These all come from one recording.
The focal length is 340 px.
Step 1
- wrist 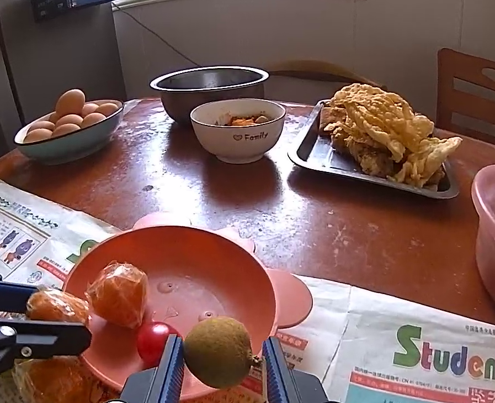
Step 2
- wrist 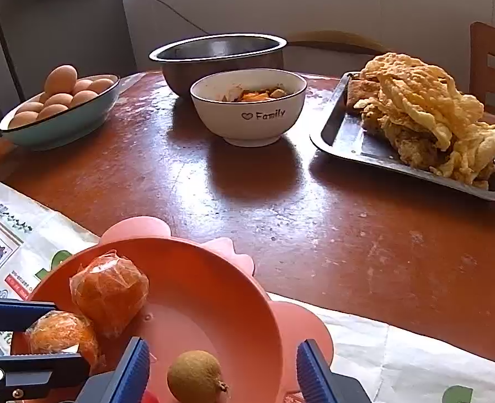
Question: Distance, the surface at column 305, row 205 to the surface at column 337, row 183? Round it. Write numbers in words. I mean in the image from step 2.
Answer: four centimetres

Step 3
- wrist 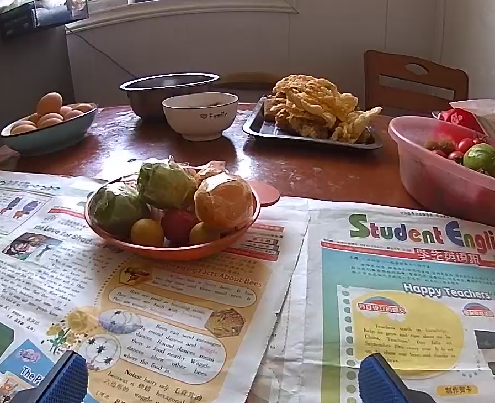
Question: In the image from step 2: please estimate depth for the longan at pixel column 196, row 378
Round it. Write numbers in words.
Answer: thirteen centimetres

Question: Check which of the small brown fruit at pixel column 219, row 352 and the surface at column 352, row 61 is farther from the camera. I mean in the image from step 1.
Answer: the surface at column 352, row 61

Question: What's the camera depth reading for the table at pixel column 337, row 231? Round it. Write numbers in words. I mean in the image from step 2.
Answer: twenty-four centimetres

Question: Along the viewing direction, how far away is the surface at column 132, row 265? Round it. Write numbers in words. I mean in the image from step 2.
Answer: seventeen centimetres

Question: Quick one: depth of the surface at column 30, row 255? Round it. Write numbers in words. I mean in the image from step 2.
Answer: twenty-three centimetres

